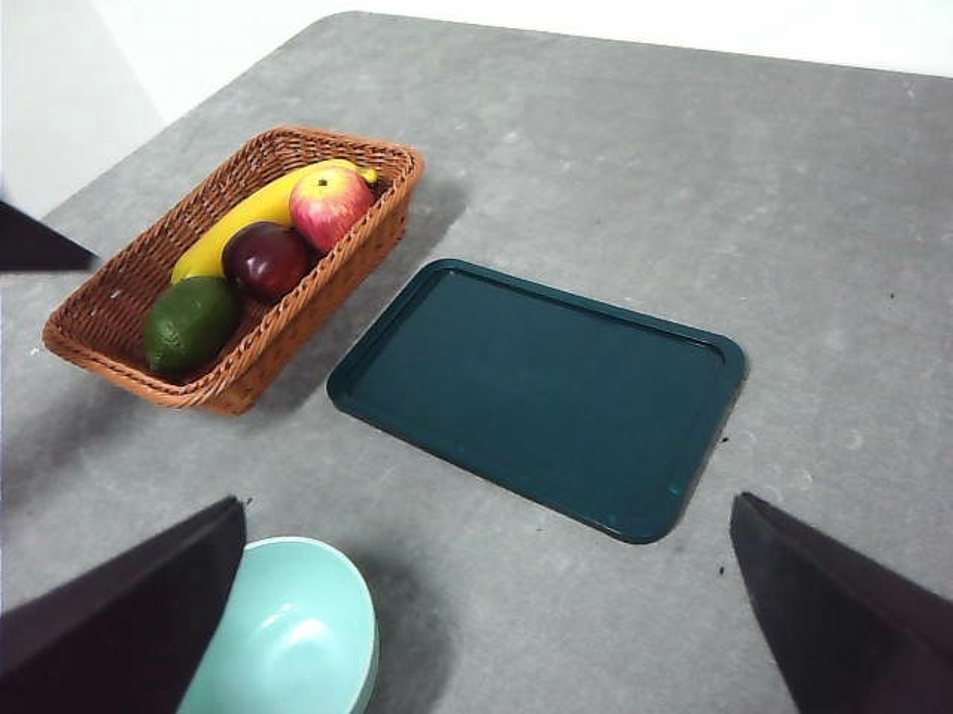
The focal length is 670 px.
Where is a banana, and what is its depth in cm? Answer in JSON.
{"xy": [256, 219], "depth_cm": 57.8}
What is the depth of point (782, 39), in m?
0.672
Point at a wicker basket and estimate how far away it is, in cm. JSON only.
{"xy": [104, 332], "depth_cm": 54.6}
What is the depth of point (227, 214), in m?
0.590
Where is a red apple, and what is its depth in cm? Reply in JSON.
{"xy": [331, 206], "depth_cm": 53.5}
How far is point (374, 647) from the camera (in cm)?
33.3
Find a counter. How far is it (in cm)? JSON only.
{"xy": [834, 240], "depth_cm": 51.0}
